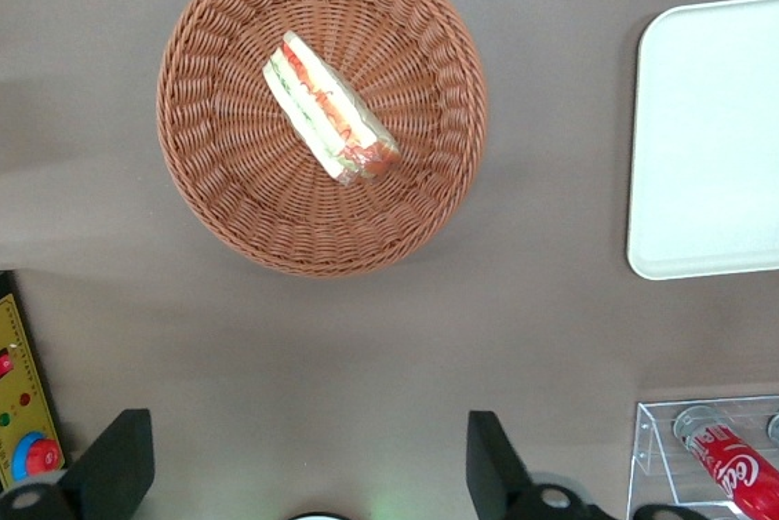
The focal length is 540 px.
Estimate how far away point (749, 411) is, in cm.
61.4
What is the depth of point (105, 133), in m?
0.537
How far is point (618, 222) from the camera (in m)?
0.550
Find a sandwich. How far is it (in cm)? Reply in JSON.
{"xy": [330, 116], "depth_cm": 42.0}
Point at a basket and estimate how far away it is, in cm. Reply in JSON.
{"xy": [375, 20], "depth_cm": 48.1}
